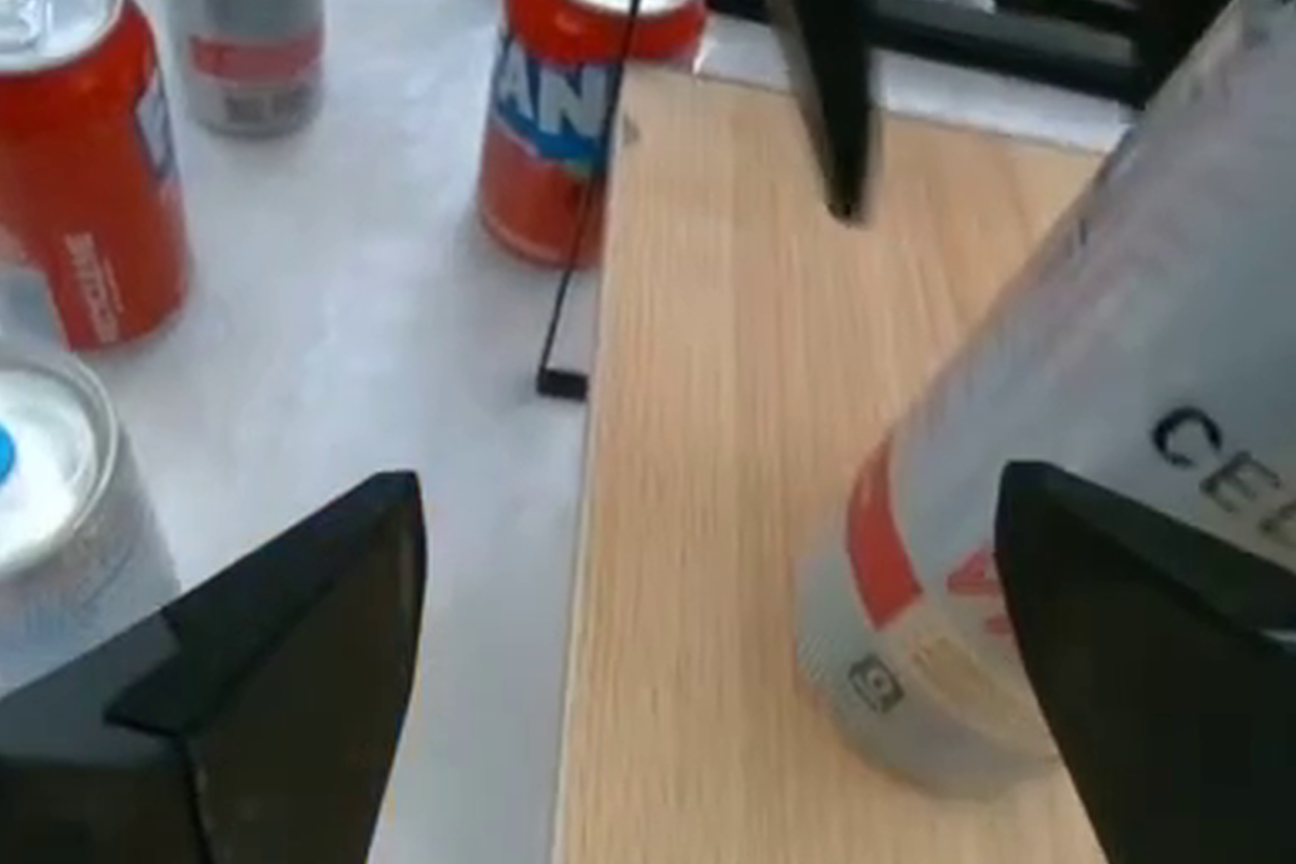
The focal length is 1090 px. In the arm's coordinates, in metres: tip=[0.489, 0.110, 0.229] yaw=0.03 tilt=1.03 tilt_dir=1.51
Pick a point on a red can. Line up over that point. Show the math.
Red can: pixel (25, 78)
Going straight down, the gripper lands at: (587, 777)
Gap right in the picture ≈ -0.139 m
Gap up in the picture ≈ 0.161 m
Picture right, in the arm's axes = (cos(yaw), sin(yaw)) = (cos(0.03), sin(0.03)) = (1.000, 0.030)
Picture up, in the arm's axes = (-sin(yaw), cos(yaw)) = (-0.030, 1.000)
Move = gap right × picture right + gap up × picture up = -0.139 × (1.000, 0.030) + 0.161 × (-0.030, 1.000) = (-0.144, 0.157) m
Target = tip + move = (0.489, 0.110) + (-0.144, 0.157) = (0.345, 0.267) m
Distance to move = √((-0.144)² + 0.157²) = 0.213 m
Lined up before the move (within 0.02 m)? 0.213 ≥ 0.02, so no
